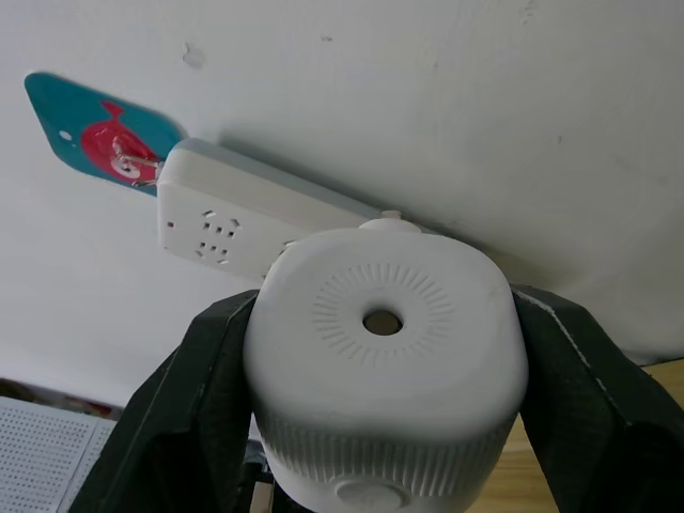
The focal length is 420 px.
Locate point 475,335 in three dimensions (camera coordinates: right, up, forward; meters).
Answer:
(0.025, -0.015, 0.079)

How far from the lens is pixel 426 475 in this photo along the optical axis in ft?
0.235

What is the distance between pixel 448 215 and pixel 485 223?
0.020m

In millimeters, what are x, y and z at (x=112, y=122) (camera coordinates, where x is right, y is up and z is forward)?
(-107, 63, 191)

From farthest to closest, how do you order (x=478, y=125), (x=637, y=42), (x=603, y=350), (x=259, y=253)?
(x=259, y=253) → (x=478, y=125) → (x=637, y=42) → (x=603, y=350)

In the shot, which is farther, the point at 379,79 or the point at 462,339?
the point at 379,79

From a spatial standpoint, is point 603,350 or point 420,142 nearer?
point 603,350

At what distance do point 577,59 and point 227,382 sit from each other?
0.149 metres

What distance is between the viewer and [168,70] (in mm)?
163

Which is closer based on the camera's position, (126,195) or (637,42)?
(637,42)

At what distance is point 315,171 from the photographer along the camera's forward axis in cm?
20.3

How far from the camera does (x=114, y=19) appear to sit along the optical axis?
0.148 metres

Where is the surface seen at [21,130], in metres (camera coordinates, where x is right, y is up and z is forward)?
(-0.159, 0.063, 0.203)

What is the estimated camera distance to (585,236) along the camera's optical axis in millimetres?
213

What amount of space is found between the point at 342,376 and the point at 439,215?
157 mm

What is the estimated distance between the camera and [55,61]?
6.52 inches

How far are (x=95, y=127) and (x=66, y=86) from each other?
0.074ft

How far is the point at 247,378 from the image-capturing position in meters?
0.079

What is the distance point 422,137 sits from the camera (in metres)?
0.177

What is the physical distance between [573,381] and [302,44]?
0.137m

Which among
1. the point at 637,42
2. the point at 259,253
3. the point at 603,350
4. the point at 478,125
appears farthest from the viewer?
the point at 259,253

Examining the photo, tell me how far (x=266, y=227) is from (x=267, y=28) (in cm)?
8.4

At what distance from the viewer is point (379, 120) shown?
0.568 feet
